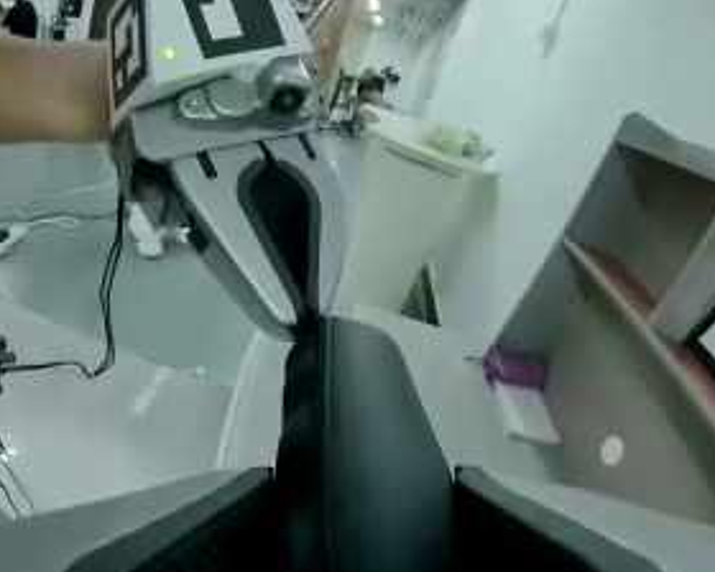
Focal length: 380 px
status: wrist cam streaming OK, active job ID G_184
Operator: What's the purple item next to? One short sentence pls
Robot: The purple item is next to a white box-like object, near the shelf unit.
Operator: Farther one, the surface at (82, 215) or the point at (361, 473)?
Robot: the surface at (82, 215)
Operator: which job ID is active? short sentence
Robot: The active job ID is G_184.
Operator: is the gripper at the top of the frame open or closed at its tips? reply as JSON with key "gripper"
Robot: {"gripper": "closed"}
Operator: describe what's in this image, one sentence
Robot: A wrist-camera view of a room with a long black padded object in front, a grey and white gripper with black square markers above it, a forearm at the left, and a shelf unit on the right.
